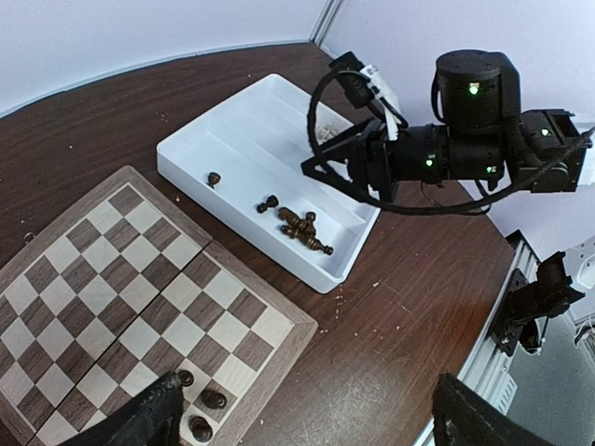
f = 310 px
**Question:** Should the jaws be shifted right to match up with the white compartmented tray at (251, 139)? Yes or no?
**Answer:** no

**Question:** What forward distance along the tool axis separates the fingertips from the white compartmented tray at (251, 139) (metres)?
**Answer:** 0.394 m more.

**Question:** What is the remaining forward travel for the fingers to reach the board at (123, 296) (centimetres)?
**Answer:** That'd be 14.4 cm.

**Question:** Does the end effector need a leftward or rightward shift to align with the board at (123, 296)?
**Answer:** Easy: left.

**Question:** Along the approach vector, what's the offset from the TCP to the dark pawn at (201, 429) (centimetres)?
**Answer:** Something like 6.4 cm.

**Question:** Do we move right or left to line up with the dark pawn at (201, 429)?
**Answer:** I'd say left.

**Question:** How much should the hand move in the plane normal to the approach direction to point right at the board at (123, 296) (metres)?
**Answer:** The in-plane displacement from the gripper axis to the board at (123, 296) amounts to 0.174 m left and 0.075 m down.

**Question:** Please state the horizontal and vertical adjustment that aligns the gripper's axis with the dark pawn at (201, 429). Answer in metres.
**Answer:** It's 0.088 m left and 0.151 m down in the gripper's frame.

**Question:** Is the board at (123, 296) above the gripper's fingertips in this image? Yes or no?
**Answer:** Yes.

